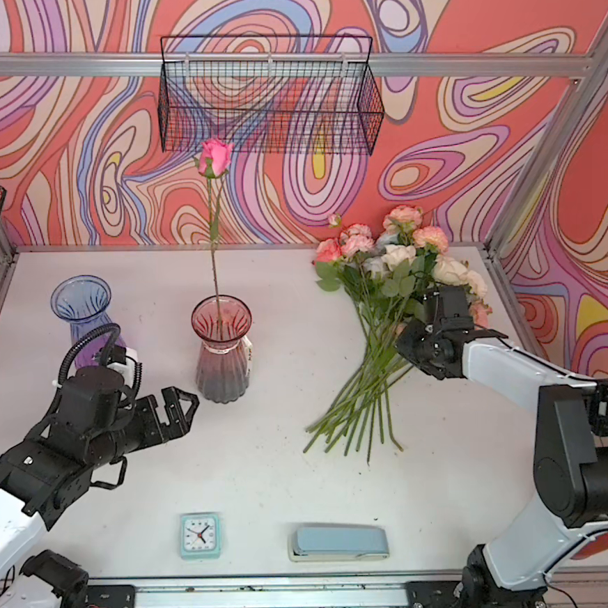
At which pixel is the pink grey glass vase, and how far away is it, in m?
(221, 322), 0.893 m
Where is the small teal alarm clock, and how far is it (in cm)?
(196, 528), 80.5 cm
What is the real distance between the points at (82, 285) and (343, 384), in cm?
52.7
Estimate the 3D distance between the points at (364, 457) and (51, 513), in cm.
57.4
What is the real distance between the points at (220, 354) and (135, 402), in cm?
21.3
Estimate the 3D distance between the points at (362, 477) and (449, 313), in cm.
32.6
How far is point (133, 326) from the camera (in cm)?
110.5
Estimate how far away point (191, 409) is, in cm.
71.9
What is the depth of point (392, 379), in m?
1.00
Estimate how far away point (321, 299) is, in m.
1.14
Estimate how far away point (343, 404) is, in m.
0.95
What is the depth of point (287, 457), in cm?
91.0
